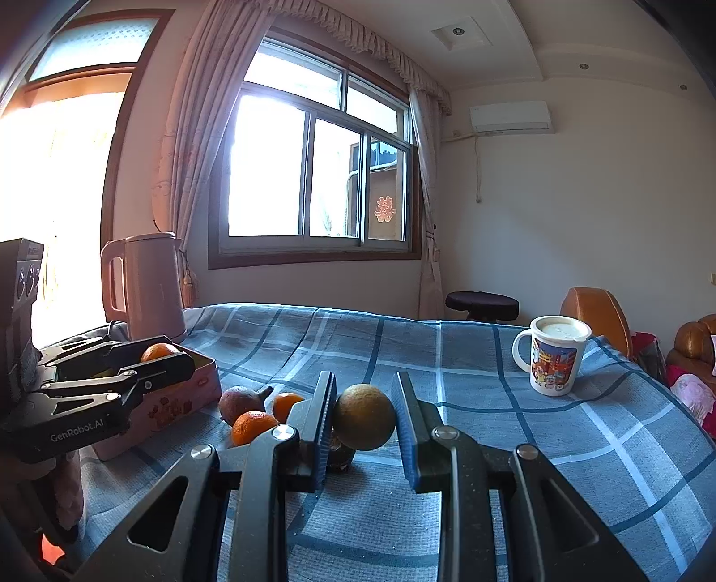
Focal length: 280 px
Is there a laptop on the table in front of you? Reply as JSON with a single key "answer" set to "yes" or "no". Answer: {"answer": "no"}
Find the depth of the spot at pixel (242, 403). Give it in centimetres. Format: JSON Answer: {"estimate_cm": 24}
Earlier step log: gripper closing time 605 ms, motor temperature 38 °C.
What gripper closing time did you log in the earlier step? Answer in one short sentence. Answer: The gripper closing time was 605 ms.
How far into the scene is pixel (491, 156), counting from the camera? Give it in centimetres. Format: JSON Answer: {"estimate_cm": 208}
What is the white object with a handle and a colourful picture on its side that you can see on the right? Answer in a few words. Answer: A mug
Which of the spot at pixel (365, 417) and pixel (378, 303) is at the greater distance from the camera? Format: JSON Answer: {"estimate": "pixel (378, 303)"}
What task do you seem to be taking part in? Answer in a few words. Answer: Sorting fruit into a box
